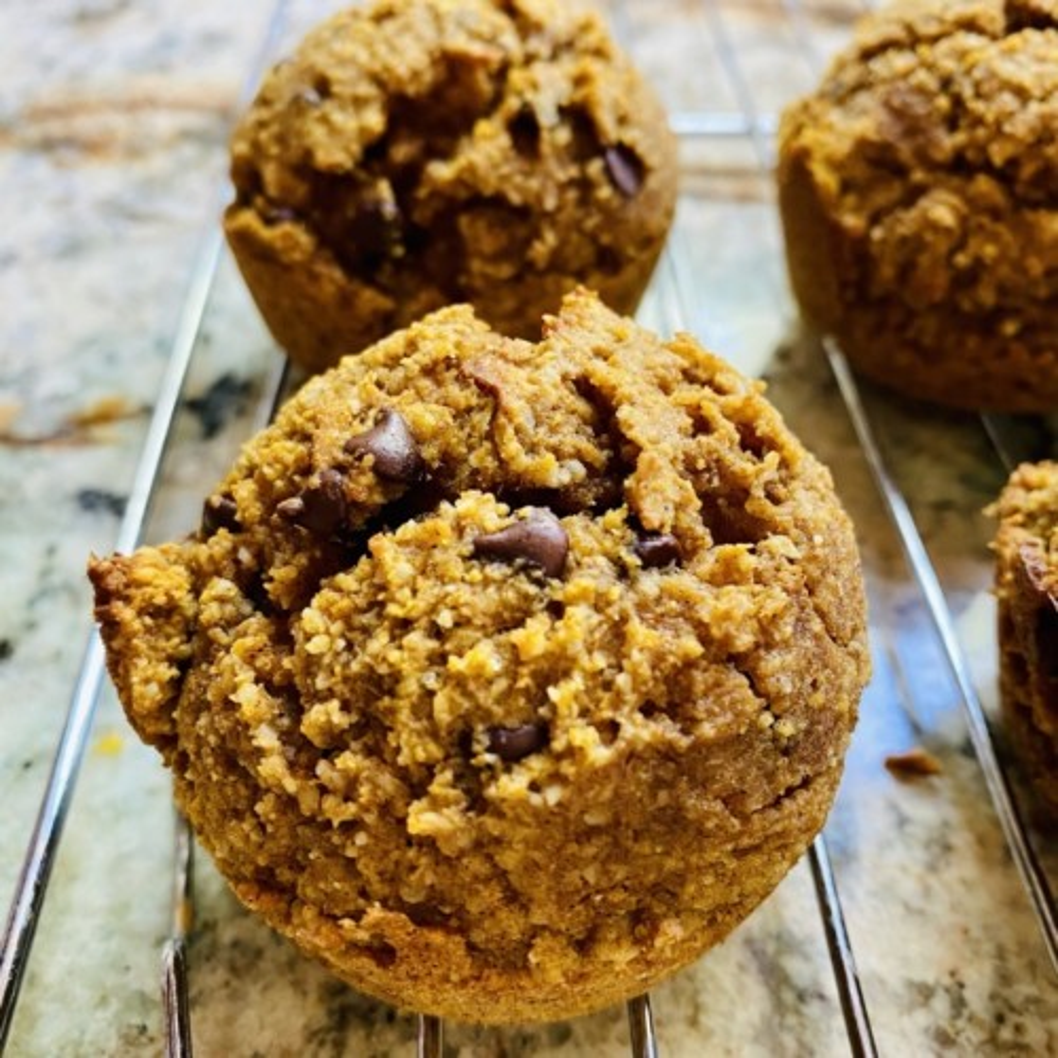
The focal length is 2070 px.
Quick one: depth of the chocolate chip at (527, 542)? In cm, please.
Maybe 19.6 centimetres.
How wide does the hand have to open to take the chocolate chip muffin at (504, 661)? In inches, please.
About 2.7 inches across.
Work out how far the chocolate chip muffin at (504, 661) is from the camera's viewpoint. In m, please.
0.193 metres from the camera.
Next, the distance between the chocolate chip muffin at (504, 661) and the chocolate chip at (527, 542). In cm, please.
approx 1.2 centimetres
